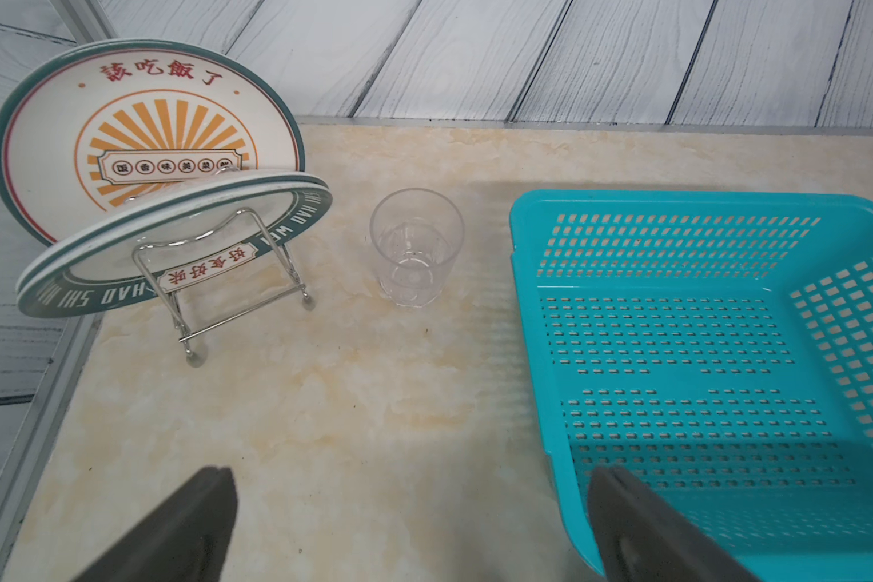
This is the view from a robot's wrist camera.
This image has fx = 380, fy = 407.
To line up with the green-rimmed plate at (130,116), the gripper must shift left.
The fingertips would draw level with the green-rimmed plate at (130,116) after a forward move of 21.2 centimeters.
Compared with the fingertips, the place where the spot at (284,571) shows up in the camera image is lower.
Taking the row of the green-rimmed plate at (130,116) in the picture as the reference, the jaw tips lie below it.
